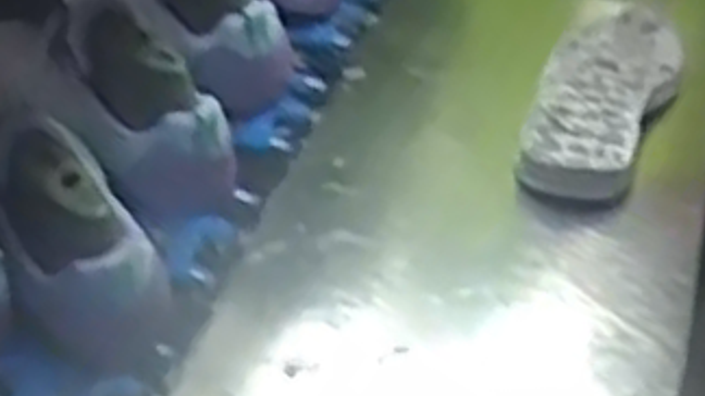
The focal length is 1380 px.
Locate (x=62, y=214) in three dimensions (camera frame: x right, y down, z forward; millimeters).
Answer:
(-147, 9, 707)

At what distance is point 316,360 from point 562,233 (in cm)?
16.6

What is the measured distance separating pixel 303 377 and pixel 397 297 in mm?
79

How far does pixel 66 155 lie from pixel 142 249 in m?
0.062

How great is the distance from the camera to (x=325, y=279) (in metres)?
0.736

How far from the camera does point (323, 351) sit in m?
0.688

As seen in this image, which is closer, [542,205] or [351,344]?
[351,344]

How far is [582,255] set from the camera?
2.445 feet

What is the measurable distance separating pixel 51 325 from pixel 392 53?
27.7 centimetres

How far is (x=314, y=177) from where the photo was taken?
800 millimetres

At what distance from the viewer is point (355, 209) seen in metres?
0.778

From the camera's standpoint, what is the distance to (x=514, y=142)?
810 millimetres

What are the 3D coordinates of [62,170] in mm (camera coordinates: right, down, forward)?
(-148, -13, 713)

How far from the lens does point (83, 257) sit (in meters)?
0.704

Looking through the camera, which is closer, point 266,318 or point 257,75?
point 266,318

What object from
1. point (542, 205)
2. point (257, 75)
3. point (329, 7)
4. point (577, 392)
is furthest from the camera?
point (329, 7)

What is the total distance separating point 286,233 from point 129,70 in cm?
14.4

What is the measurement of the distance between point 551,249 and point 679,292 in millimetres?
74

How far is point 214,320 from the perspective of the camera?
27.57 inches

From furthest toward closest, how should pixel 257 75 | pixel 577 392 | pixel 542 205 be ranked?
pixel 257 75 > pixel 542 205 > pixel 577 392

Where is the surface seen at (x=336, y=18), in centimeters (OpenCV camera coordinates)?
(-1.1, -13.0, 101.3)

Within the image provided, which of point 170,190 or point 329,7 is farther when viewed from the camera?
point 329,7

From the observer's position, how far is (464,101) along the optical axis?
0.857 meters
